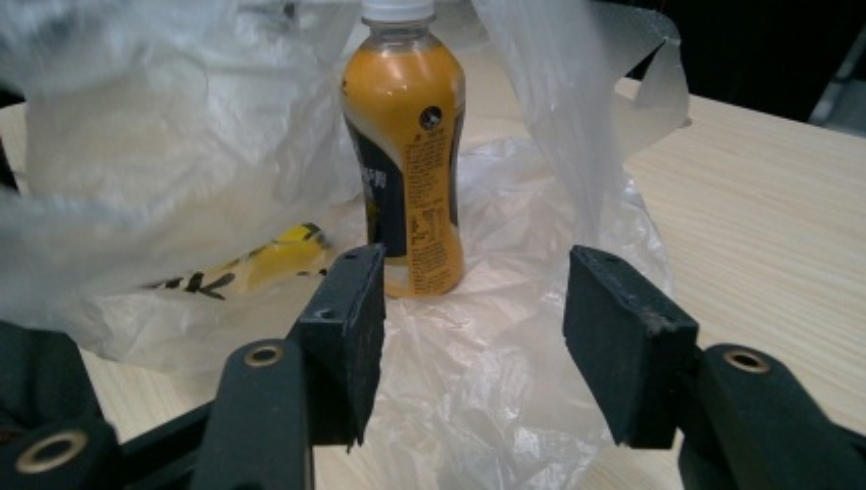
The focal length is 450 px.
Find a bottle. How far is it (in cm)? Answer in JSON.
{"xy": [405, 82], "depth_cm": 18.0}
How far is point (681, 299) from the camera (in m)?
0.262
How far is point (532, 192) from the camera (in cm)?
30.2
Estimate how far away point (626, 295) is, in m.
0.078
